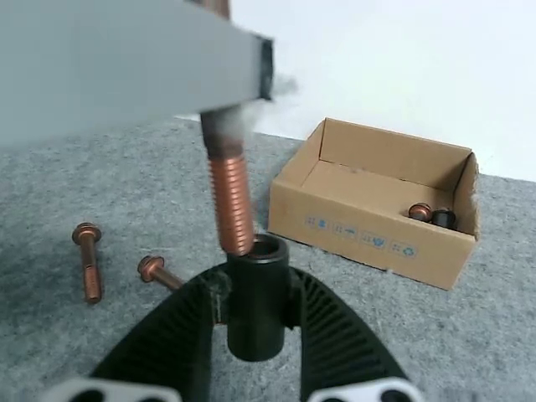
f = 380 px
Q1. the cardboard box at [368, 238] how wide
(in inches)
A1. 6.1

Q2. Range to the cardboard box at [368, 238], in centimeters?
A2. 28.5

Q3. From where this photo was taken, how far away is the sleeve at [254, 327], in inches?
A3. 4.4

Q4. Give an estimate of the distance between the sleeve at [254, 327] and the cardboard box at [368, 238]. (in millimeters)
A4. 190

